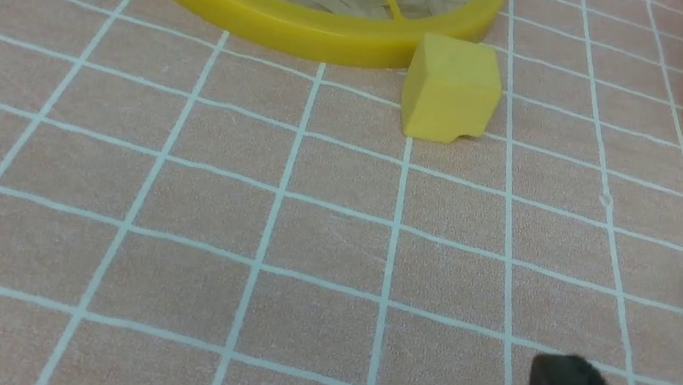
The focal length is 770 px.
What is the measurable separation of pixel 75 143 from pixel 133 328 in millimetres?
90

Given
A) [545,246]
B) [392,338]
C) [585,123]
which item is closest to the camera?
[392,338]

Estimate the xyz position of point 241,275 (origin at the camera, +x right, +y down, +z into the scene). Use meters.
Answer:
(-0.037, 0.031, 0.282)

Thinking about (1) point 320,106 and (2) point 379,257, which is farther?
(1) point 320,106

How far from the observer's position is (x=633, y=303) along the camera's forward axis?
13.09 inches

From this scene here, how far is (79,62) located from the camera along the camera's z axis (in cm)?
34.1

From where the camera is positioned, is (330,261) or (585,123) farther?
(585,123)

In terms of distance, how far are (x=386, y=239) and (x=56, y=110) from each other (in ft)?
0.472

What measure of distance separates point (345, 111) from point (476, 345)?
135mm

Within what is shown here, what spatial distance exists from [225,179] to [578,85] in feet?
0.766

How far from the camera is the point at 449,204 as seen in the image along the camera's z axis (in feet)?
1.128

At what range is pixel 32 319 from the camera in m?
0.244

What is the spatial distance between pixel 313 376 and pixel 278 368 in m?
0.012

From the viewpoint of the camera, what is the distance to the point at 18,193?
0.916 ft

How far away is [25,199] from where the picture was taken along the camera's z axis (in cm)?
27.8

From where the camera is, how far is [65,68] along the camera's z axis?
0.337 meters

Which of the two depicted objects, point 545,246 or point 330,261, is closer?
point 330,261

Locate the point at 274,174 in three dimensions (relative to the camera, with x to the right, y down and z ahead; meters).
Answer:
(-0.028, -0.007, 0.326)

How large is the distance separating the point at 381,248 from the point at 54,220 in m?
0.125

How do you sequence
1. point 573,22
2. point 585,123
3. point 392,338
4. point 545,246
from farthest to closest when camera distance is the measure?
point 573,22, point 585,123, point 545,246, point 392,338

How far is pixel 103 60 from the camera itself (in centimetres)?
34.8

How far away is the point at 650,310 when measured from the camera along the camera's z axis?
33.2cm

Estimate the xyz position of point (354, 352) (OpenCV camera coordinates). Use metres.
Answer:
(0.005, 0.057, 0.272)
